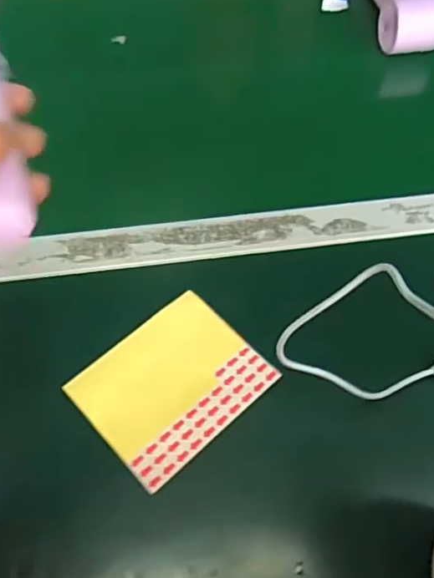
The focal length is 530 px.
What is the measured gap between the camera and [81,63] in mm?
628

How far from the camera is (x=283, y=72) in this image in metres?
0.642

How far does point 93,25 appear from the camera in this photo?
635 mm

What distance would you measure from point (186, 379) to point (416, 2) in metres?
0.459

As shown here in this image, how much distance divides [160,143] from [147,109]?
42 mm

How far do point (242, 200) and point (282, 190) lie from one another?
0.158ft

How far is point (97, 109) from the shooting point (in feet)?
2.088

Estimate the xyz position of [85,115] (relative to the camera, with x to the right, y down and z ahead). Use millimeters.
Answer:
(-155, -204, 634)

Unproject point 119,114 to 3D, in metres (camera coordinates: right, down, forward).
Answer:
(-0.117, -0.208, 0.643)

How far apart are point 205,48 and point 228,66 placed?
0.036 meters

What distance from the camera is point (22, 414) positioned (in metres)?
0.444

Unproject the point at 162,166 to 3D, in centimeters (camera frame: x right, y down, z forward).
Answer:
(-6.6, -14.9, 65.2)

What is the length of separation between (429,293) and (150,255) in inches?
8.92

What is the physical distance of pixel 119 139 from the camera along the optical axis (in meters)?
0.645

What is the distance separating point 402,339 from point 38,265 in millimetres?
299

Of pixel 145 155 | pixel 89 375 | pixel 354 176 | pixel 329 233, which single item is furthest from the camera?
pixel 145 155

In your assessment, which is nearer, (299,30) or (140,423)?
(140,423)

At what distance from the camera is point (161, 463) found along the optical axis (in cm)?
35.1

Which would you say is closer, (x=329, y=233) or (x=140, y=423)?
(x=140, y=423)

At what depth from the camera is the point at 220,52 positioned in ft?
2.132

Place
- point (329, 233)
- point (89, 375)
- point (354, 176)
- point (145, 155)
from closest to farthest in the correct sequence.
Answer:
1. point (89, 375)
2. point (329, 233)
3. point (354, 176)
4. point (145, 155)

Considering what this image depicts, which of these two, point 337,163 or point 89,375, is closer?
point 89,375

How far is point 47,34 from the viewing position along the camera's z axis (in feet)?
2.025
